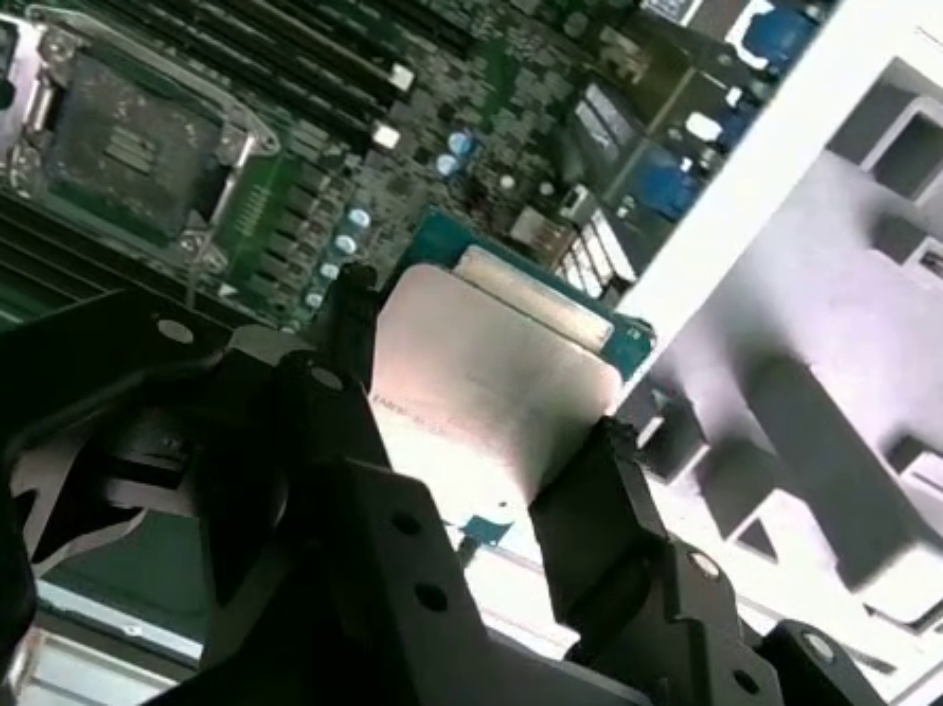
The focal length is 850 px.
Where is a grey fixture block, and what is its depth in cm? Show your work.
Position in the image: (901, 136)
Endpoints: (877, 181), (934, 100)
Apparent span = √((934 - 877)² + (181 - 100)²) = 99 px
Physical span ≈ 3.8 cm
Distance = focal length × physical span / apparent span = 850 × 3.8 / 99 = 32.6 cm
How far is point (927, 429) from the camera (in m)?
0.401
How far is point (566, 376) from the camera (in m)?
0.142
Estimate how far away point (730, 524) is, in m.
0.394
